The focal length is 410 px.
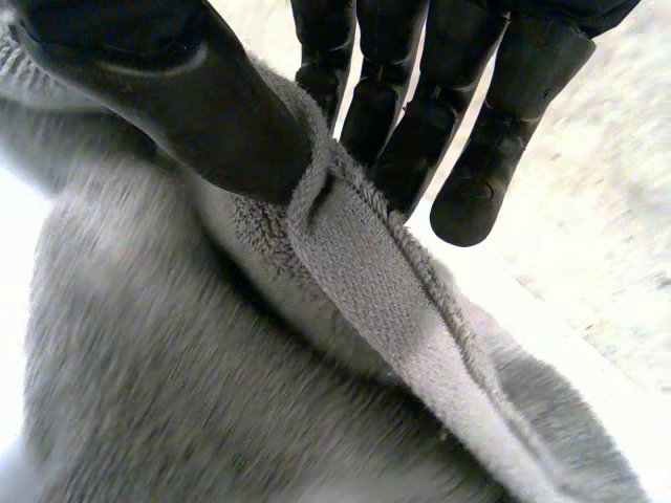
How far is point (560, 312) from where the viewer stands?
492 mm

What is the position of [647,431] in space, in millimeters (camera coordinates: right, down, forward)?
(297, 173, 385)

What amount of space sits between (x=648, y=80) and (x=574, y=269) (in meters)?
0.212

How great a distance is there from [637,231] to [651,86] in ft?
0.492

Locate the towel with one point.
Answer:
[210,389]

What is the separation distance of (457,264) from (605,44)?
0.283 m

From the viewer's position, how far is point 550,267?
492mm

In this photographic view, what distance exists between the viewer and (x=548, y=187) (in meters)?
0.482

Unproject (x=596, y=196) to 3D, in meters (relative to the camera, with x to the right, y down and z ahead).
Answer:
(0.296, -0.058, 0.459)

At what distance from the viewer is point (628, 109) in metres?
0.434

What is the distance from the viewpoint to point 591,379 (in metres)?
0.404

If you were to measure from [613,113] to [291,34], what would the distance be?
1.465 ft

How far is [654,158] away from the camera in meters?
0.429

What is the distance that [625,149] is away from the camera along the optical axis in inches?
17.32

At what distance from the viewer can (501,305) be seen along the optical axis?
425 millimetres
